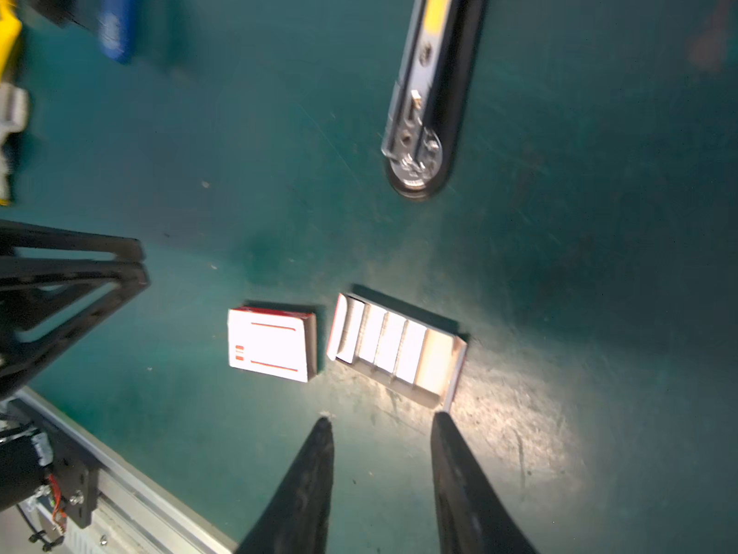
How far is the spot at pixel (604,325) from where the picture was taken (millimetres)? 141 millimetres
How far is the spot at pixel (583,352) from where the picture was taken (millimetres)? 145 millimetres
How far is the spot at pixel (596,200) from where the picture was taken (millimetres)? 137 millimetres
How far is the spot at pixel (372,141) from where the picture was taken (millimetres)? 183 millimetres
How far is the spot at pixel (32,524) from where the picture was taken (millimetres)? 396 millimetres
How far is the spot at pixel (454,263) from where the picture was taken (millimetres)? 168 millimetres
